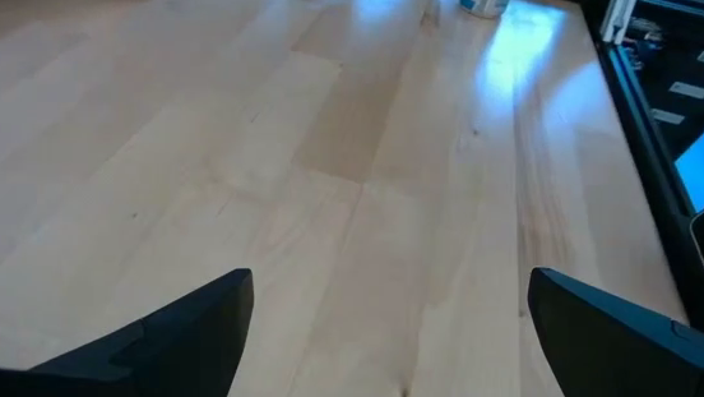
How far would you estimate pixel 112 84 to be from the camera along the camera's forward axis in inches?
10.88

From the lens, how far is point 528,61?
0.401 m

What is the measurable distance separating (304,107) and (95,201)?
5.68 inches

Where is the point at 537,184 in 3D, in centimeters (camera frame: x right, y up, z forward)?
(12.3, 0.9, 27.5)

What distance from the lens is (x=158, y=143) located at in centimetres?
24.5

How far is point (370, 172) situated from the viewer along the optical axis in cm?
25.7

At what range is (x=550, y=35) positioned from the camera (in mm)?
454

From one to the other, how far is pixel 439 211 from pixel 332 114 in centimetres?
10.5

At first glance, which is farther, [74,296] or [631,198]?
[631,198]

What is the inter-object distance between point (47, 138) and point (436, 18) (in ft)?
1.195

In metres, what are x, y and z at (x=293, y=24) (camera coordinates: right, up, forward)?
(-0.052, 0.156, 0.375)

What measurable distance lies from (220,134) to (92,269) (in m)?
0.111

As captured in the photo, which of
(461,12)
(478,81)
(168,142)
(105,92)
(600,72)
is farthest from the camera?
(461,12)

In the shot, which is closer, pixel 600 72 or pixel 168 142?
pixel 168 142

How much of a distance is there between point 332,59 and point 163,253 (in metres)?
0.218

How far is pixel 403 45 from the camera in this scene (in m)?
0.383

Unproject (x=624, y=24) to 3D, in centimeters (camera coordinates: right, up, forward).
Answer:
(30.2, 19.3, 46.6)

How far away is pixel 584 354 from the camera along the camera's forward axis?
8.3 centimetres

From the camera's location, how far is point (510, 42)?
425 millimetres

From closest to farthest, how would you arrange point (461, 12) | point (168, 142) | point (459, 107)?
point (168, 142) → point (459, 107) → point (461, 12)

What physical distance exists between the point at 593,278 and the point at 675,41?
1.591 ft

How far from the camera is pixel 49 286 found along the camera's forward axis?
0.175 metres

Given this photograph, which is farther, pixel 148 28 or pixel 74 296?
pixel 148 28
